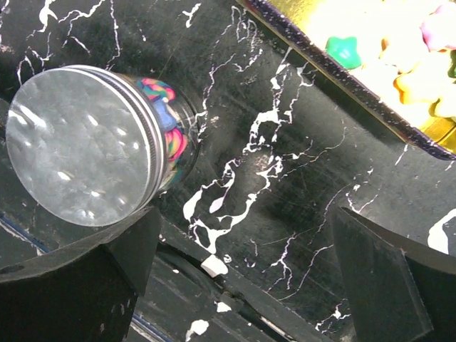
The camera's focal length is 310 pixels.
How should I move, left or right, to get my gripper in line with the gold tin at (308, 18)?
Right
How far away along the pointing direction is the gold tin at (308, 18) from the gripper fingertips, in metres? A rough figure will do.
About 0.10m
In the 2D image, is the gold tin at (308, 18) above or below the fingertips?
Above
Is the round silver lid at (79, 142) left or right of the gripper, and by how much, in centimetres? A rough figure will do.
Left 8cm
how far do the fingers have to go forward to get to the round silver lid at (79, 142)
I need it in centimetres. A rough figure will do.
About 3cm
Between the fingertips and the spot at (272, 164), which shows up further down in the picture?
The fingertips
